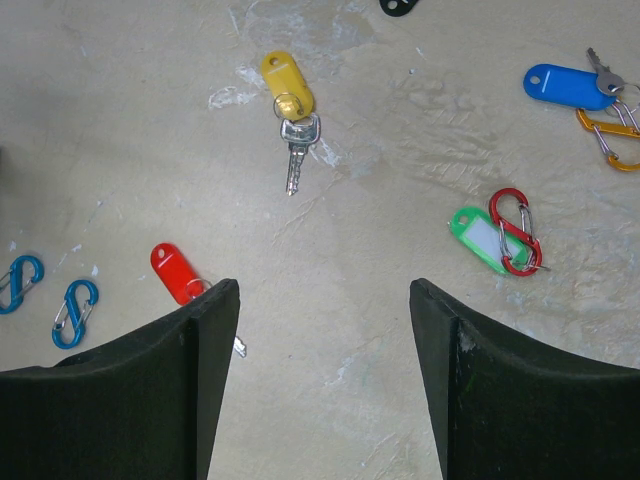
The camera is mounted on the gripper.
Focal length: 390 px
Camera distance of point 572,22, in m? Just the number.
0.22
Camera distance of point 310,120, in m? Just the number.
0.25
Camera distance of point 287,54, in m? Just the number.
0.25
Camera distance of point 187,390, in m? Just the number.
0.09
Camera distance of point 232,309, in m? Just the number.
0.14
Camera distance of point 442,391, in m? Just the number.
0.11
